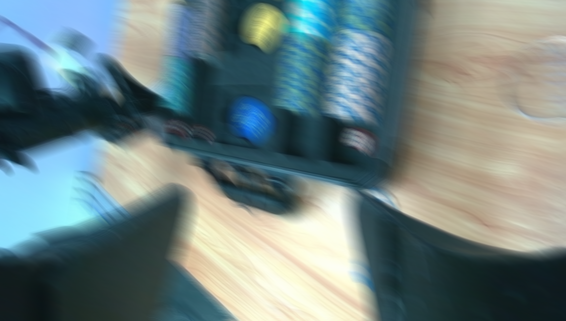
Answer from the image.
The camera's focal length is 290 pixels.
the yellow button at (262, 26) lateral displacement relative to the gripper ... 1.5cm left.
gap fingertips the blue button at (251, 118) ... 19.8cm.
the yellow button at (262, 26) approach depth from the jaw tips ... 24.7cm.
